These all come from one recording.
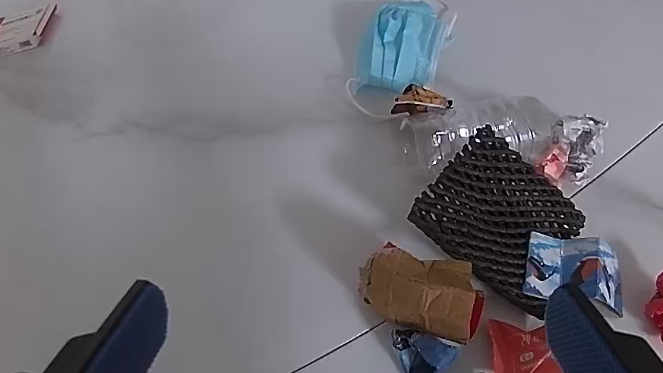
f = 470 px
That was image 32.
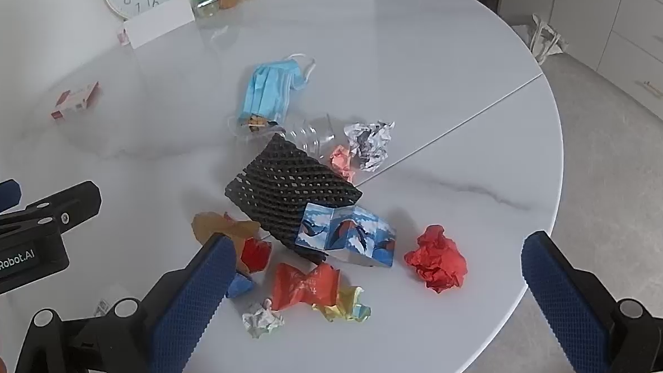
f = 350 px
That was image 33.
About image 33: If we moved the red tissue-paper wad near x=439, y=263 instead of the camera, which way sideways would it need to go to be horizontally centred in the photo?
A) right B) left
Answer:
B)
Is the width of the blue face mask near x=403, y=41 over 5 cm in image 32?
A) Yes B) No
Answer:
A)
